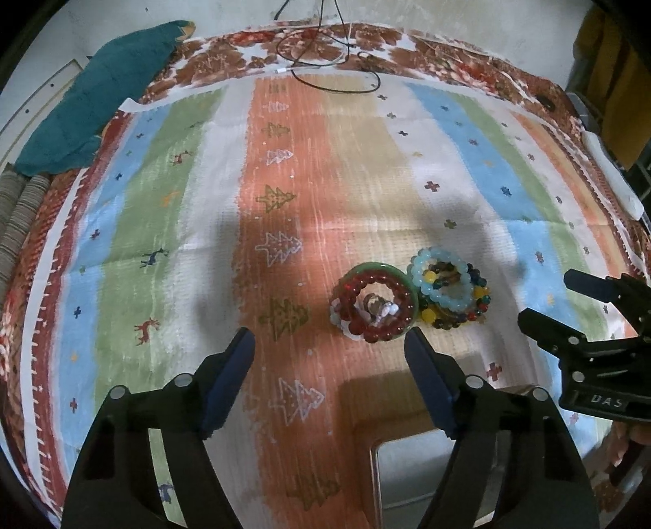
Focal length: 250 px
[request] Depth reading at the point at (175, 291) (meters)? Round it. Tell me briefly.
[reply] 0.21m or so.
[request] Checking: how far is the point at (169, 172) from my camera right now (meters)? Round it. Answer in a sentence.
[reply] I'd estimate 0.27m.
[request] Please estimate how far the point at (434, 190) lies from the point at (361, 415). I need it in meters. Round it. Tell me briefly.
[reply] Around 0.26m, point to point.
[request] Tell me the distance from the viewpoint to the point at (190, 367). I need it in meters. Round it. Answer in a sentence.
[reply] It's about 0.18m away.
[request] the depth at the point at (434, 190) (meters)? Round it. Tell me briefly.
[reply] 0.28m, roughly.
